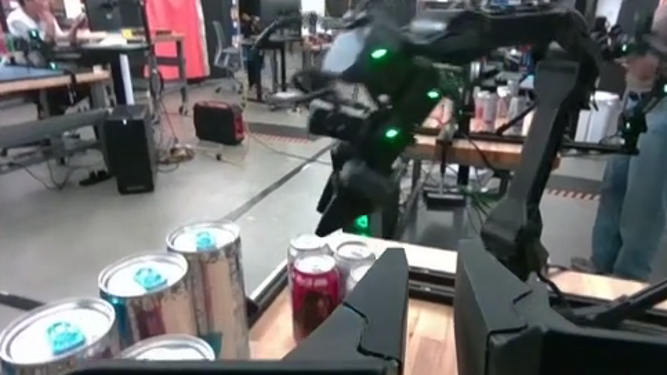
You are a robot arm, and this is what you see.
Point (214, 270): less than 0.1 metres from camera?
No.
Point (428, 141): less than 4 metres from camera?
Yes.
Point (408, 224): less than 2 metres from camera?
No.
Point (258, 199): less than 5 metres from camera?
Yes.
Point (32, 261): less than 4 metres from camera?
Yes.
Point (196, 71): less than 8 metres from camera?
Yes.
